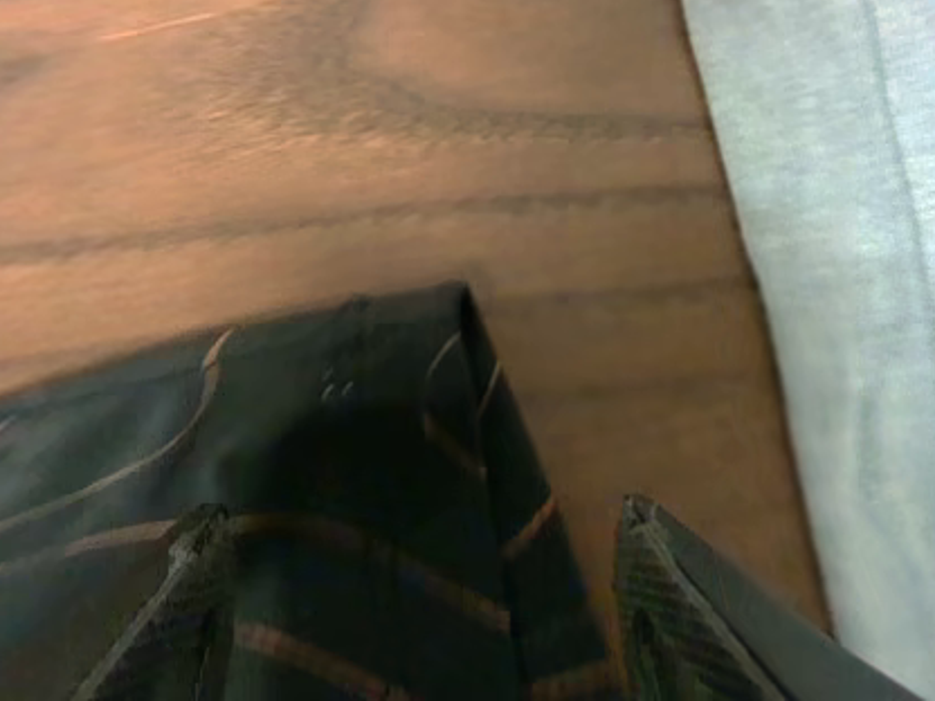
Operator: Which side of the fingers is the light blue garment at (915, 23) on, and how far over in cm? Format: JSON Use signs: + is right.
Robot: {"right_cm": 8.7}
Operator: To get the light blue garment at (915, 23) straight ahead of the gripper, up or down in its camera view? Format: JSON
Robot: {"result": "up"}
